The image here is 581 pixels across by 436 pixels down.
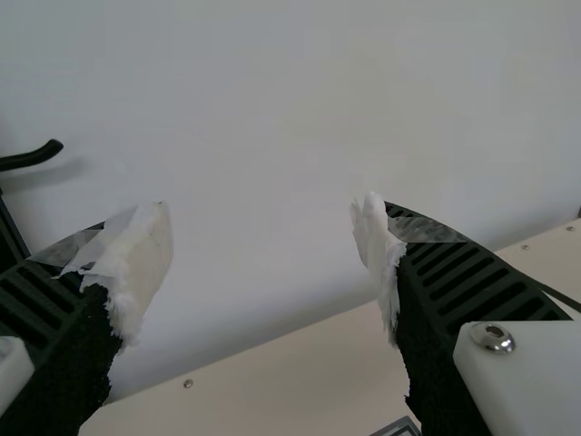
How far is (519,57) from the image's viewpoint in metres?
0.583

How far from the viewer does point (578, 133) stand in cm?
69.4

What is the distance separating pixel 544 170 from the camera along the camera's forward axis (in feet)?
2.345

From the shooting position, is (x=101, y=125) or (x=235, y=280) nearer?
(x=101, y=125)

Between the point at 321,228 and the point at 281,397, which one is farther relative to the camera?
the point at 321,228

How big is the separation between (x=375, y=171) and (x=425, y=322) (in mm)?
526

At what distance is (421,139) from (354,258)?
0.238m

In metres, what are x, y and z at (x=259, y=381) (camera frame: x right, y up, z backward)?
(-0.045, -0.243, -0.504)

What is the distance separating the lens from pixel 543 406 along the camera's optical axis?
56 mm

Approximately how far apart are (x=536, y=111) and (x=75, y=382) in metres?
0.780

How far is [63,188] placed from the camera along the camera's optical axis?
0.433m

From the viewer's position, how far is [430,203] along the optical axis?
2.147ft

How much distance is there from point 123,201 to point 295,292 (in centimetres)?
32.1

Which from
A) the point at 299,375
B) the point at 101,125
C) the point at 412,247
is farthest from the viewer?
the point at 299,375

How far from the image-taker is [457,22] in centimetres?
52.5

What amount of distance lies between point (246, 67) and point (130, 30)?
0.448ft

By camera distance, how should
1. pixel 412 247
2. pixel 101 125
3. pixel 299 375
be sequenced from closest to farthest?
pixel 412 247 → pixel 101 125 → pixel 299 375

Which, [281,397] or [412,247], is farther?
[281,397]

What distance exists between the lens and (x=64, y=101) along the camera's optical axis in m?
0.396

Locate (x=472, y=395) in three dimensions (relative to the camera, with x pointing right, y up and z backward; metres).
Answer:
(0.032, -0.033, -0.062)

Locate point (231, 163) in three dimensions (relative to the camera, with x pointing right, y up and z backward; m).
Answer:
(-0.082, 0.067, -0.495)

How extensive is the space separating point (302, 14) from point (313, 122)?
138mm

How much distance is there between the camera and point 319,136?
0.524m
